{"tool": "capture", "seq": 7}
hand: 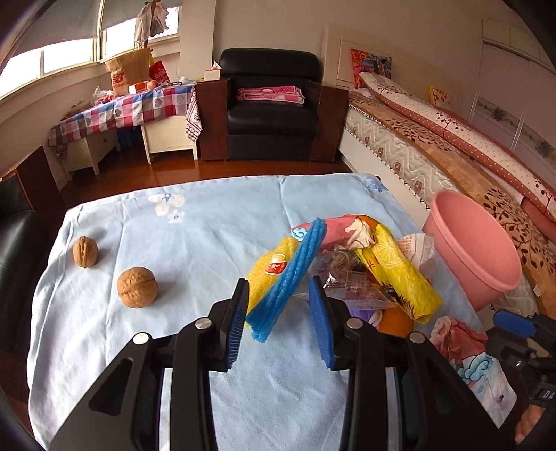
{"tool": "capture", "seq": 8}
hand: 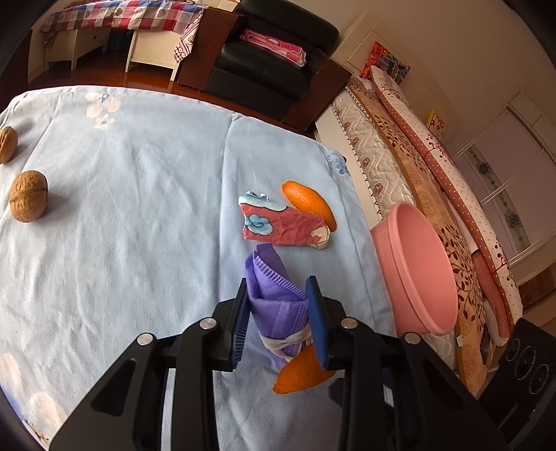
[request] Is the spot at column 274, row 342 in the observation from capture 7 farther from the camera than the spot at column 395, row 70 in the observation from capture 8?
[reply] no
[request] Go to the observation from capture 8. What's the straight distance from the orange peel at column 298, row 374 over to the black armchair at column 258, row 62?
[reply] 129.5 centimeters
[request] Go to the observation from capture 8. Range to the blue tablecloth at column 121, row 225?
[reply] 11.9 centimeters
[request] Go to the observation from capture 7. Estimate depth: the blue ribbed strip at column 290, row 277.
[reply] 12.9 centimeters
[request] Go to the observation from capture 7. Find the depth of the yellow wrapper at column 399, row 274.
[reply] 14.4 centimeters
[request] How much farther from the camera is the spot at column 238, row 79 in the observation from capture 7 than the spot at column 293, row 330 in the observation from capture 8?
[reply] 121.0 centimeters
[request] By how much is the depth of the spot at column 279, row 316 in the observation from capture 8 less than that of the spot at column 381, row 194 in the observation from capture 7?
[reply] 19.8 centimeters
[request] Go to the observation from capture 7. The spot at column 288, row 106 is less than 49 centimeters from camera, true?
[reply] no
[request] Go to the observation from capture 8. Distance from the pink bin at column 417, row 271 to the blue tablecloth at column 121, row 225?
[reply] 47.7 centimeters
